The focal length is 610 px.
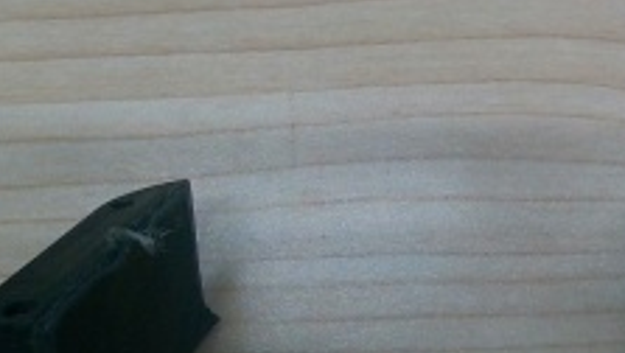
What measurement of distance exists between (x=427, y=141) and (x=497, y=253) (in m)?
0.025

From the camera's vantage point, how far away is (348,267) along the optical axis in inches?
4.11

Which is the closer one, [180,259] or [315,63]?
[180,259]

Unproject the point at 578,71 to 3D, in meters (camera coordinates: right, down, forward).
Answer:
(0.054, -0.021, 0.117)

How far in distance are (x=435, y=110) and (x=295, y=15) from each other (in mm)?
38

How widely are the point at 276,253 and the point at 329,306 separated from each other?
0.014 meters

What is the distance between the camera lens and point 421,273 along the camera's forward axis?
0.335 feet

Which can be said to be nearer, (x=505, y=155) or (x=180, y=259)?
(x=180, y=259)

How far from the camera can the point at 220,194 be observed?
0.114 meters

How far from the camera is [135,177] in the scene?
0.390ft

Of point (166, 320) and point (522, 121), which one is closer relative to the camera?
point (166, 320)

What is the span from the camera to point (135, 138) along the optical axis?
0.123 meters

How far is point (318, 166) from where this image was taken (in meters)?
0.115

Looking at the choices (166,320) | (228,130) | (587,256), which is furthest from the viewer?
(228,130)

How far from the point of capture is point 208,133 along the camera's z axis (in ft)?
0.397

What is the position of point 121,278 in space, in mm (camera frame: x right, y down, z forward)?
(-20, 11, 69)

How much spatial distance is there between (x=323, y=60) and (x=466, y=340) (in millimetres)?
63

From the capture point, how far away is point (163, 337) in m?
0.078

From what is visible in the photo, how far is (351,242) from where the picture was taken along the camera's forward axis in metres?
0.107

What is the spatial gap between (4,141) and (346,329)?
7.6cm

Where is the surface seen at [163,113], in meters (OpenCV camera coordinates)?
(-0.028, -0.012, 0.125)

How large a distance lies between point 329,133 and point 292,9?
0.032 meters

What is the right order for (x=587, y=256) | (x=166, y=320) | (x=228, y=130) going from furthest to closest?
(x=228, y=130), (x=587, y=256), (x=166, y=320)
